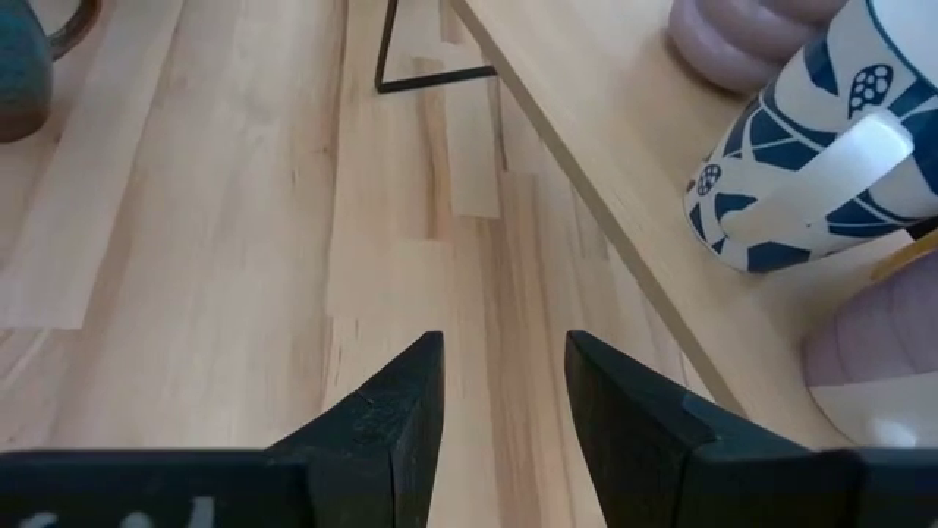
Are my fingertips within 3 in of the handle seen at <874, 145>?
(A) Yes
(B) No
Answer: B
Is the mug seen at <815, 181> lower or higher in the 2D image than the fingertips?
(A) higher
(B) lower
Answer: A
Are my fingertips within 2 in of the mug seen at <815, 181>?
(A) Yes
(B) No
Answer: B
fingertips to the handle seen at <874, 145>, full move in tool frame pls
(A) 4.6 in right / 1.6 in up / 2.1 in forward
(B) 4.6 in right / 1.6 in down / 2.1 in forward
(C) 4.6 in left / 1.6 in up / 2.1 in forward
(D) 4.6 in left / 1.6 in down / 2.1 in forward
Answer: A
